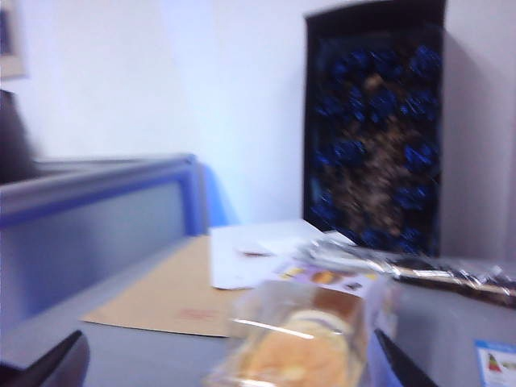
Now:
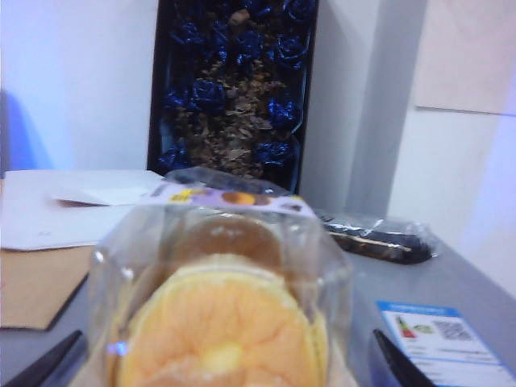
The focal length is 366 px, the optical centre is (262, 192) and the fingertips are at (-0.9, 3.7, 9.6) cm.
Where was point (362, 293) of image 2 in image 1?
[467, 333]
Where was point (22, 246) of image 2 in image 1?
[227, 286]
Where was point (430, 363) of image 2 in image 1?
out of view
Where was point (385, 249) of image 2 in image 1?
[500, 296]
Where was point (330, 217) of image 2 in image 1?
[448, 266]
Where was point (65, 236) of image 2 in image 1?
[251, 279]
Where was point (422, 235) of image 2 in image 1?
out of view
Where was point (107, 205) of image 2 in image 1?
[274, 255]
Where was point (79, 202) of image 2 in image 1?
[257, 253]
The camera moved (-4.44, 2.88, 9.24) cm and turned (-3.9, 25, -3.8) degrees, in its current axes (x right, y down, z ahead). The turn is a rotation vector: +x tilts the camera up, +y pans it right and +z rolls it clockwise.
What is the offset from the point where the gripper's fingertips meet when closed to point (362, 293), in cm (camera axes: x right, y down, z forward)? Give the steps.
In image 1: (467, 333)
Lens distortion: small
Corrected for the turn = (467, 333) rotated by (3.9, -25, 3.8) degrees = (280, 296)
Parallax in x = 280 - 362 = -82 px
Pixels from centre = 280 - 262 = 18 px
Depth = (focal length * move right - pixels from centre * move ahead) / parallax = (366 * (-4.44) - 18 * 9.24) / (-82) = (-1625.04 - 166.32) / (-82) = -1791.36 / (-82) = 21.8 cm
Right of the camera = (x - centre x) * depth / focal length = (362 - 262) * 21.8 / 366 = 6.0 cm
Down from the camera = (y - centre y) * depth / focal length = (293 - 192) * 21.8 / 366 = 6.0 cm
From the fingertips = (right, down, depth) - fingertips = (6.0, 6.0, 21.8) - (-0.9, 3.7, 9.6) = (6.9, 2.3, 12.2) cm
Would the fingertips close on that exact spot? no
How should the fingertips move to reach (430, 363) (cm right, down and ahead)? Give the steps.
In image 1: out of view, so can't triangulate
Estimated depth ≈ 15.9 cm
Right of the camera = (x - centre x) * depth / focal length = (430 - 262) * 15.9 / 366 = 7.3 cm
Down from the camera = (y - centre y) * depth / focal length = (363 - 192) * 15.9 / 366 = 7.4 cm
From the fingertips = (right, down, depth) - fingertips = (7.3, 7.4, 15.9) - (-0.9, 3.7, 9.6) = (8.2, 3.7, 6.3) cm
Would the fingertips close on that exact spot? no
